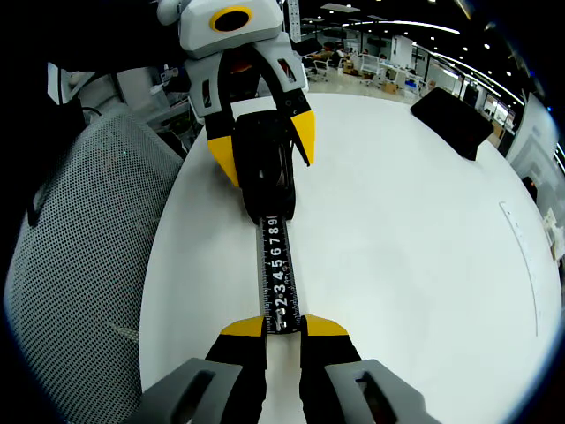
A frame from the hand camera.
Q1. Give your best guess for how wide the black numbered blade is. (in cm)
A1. 2.2

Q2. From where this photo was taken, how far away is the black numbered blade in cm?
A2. 12.7

